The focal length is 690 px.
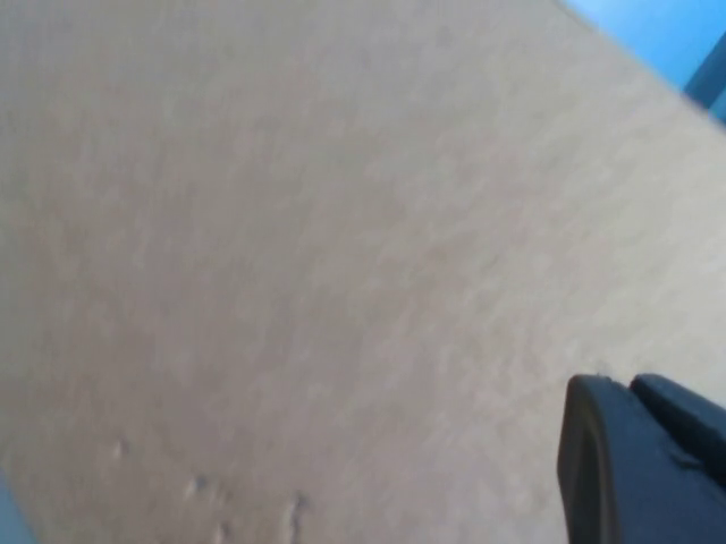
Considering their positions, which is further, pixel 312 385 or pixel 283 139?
pixel 283 139

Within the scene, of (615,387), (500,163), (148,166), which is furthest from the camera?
(500,163)

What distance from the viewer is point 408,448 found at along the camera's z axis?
0.530 ft

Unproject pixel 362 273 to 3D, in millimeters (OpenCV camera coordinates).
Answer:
(2, -2, 186)

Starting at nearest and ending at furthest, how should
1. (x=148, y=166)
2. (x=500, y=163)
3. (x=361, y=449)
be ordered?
(x=361, y=449) < (x=148, y=166) < (x=500, y=163)

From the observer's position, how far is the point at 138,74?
20.4 centimetres

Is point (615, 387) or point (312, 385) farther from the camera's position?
point (312, 385)

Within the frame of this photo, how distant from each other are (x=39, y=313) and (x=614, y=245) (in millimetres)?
168

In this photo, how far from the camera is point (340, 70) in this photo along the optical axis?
0.762 feet

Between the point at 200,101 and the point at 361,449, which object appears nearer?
the point at 361,449

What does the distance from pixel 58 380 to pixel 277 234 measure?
0.216ft

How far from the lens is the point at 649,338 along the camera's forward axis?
0.665 feet

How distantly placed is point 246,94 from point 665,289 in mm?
143

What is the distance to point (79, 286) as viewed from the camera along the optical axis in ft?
0.53

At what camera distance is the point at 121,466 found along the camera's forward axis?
14.2 cm

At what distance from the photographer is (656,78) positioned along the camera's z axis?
28.8cm

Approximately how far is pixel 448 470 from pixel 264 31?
0.512 feet

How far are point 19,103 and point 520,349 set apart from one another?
0.15 m

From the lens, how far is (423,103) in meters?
0.23

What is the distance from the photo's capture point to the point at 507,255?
205 millimetres

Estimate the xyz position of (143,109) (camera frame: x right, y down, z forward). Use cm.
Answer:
(-6.0, -4.9, 19.6)

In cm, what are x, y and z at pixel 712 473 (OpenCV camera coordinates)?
(4.4, 2.4, 8.6)

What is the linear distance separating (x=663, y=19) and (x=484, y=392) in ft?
3.09
